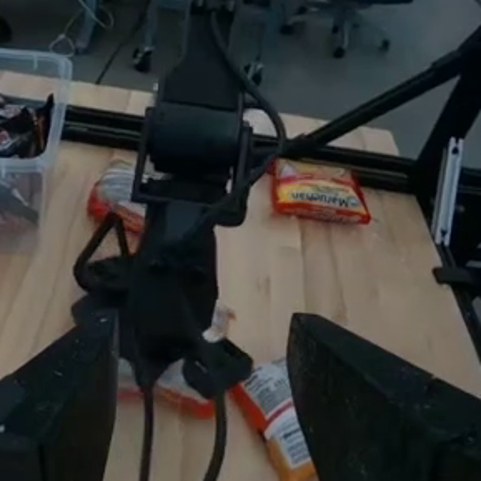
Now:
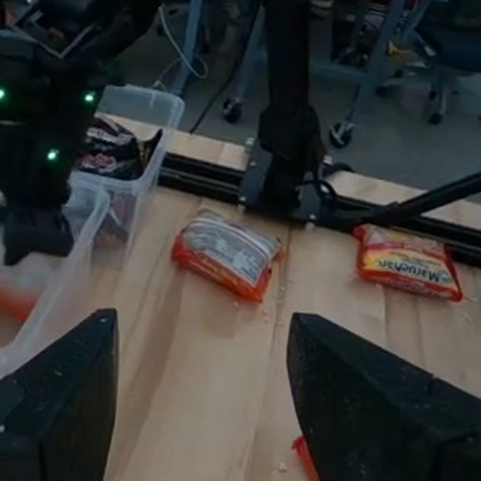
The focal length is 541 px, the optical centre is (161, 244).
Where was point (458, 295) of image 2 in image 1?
[367, 217]
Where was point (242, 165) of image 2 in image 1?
[151, 112]
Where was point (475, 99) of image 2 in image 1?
[374, 30]
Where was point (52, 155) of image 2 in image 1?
moved
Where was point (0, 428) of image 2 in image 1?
on the gripper
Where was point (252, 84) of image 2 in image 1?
[158, 30]
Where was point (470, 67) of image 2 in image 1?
out of view
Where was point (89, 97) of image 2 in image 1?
moved
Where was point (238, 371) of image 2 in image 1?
hidden
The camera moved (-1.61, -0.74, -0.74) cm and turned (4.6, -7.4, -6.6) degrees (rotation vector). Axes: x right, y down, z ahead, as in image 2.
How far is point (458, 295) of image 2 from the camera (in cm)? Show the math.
Same point in image 1: (367, 217)
Lens distortion: small
With the camera's turn undone = (367, 217) rotated by (-4.6, 7.4, 6.6) degrees = (451, 290)
Parallax in x = 451 - 458 = -7 px, too small to triangulate
Estimated depth: about 70.3 cm
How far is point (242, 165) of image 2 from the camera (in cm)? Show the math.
Same point in image 1: (151, 112)
Lens distortion: small
With the camera's turn undone = (151, 112) rotated by (-4.6, 7.4, 6.6) degrees = (233, 160)
Parallax in x = 233 - 242 = -9 px, too small to triangulate
Estimated depth: about 92.8 cm
